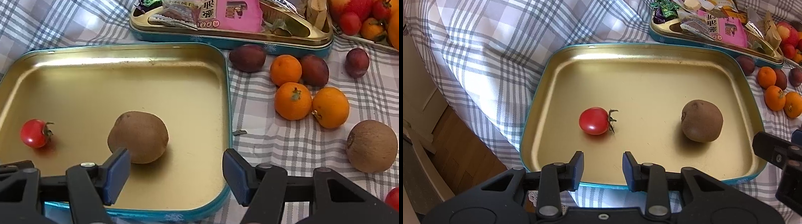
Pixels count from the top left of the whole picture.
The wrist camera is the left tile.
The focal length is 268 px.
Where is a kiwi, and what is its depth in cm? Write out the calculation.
Pixel: (138, 137)
Opposite edges: (114, 124), (166, 150)
Size in the image = sqrt((166 - 114)^2 + (150 - 124)^2) = 58 px
True size: about 5.4 cm
Distance from the camera = focal length * true size / size in the image = 268 * 5.4 / 58 = 25.0 cm
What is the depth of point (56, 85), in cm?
34.3
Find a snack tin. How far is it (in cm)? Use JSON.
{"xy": [228, 40], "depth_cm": 34.0}
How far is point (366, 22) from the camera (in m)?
0.326
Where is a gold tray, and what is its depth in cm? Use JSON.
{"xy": [99, 83], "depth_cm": 33.8}
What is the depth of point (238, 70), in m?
0.327
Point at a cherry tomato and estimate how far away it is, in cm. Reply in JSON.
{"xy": [36, 133], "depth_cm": 26.7}
